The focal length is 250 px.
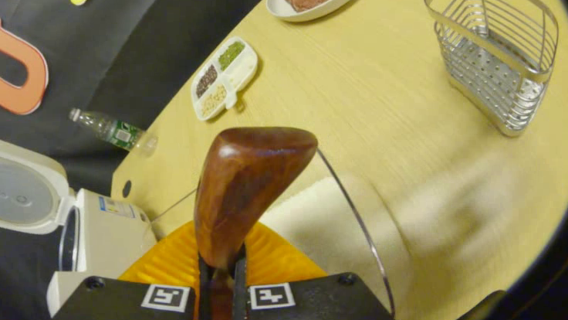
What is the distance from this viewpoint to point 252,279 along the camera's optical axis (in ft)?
0.304

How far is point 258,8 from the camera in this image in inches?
17.24

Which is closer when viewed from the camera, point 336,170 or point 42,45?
point 336,170

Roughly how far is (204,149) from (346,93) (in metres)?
0.257

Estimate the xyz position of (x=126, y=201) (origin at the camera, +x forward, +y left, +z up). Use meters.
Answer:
(0.556, 0.403, -0.142)

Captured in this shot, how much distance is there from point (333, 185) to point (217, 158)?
191 mm

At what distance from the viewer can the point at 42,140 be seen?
0.556m

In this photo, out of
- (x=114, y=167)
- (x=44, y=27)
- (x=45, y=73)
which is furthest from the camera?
(x=114, y=167)

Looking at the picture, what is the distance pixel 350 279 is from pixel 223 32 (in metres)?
0.657

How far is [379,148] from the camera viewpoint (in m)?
0.229

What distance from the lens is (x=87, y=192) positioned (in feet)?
1.018

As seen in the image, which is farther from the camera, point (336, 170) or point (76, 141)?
point (76, 141)

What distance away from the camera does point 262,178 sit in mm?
75

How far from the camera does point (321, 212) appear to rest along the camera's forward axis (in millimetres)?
247

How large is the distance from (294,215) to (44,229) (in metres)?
0.539

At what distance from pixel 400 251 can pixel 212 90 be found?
41.5 cm

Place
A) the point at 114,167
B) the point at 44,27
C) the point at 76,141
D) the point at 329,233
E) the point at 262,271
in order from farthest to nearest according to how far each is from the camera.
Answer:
the point at 114,167
the point at 76,141
the point at 44,27
the point at 329,233
the point at 262,271

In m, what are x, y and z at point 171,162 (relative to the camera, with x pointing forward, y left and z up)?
(0.463, 0.222, -0.011)

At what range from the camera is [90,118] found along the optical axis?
423 mm

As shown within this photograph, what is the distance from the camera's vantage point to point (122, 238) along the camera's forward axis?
29.1 centimetres

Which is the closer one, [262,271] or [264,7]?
[262,271]

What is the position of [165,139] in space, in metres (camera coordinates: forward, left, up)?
(0.520, 0.269, 0.048)

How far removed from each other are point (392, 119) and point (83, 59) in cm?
72.6
